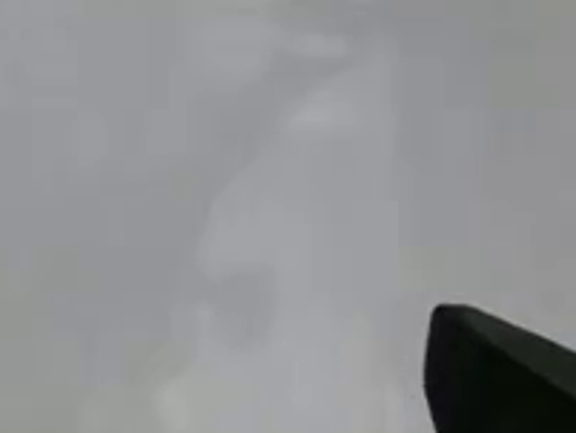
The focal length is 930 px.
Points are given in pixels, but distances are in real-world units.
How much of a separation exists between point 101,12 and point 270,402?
0.156 meters

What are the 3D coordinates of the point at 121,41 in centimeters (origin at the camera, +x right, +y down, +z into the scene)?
(-6.2, -6.6, 34.9)

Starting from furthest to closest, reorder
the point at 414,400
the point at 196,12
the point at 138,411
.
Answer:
the point at 196,12, the point at 414,400, the point at 138,411

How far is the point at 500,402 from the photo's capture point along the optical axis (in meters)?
0.102

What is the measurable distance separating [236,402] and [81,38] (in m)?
0.144

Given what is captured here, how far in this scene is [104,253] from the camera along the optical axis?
1.053ft

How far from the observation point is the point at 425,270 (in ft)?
1.143

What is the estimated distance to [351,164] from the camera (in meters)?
0.355

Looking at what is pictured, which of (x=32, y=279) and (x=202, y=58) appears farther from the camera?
(x=202, y=58)

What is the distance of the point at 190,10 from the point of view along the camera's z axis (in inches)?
14.20

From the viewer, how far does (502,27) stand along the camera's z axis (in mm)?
390

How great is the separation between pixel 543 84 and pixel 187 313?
16.5 centimetres

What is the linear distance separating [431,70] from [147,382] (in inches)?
6.36

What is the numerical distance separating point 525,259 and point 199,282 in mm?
117

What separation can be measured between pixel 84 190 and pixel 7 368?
6.8cm

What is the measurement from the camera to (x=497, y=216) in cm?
36.2

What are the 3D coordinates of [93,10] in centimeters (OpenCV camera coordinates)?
(-7.4, -7.8, 35.1)

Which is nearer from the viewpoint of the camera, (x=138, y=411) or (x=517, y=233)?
(x=138, y=411)

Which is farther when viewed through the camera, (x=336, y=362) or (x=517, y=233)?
(x=517, y=233)

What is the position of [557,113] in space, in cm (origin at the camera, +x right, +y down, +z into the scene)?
(9.7, -3.9, 38.2)

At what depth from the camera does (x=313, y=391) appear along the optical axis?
32.4 centimetres

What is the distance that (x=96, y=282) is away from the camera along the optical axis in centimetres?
31.7

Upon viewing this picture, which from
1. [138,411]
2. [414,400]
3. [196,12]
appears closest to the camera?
[138,411]
